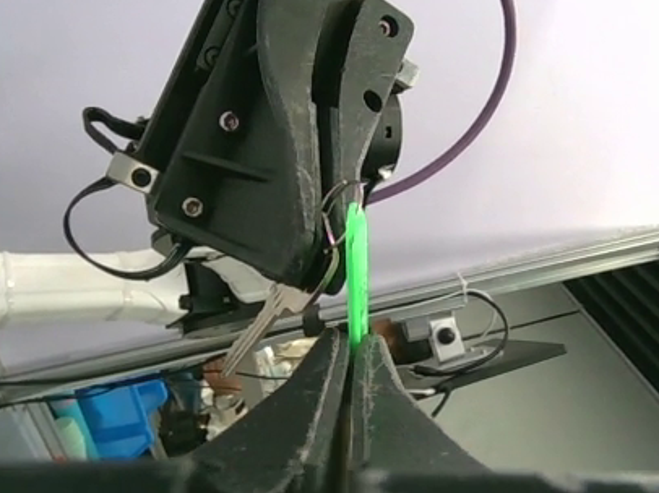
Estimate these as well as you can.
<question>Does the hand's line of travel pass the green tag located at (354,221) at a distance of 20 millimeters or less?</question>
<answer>yes</answer>
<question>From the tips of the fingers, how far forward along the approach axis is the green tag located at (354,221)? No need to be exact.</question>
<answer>0.03 meters</answer>
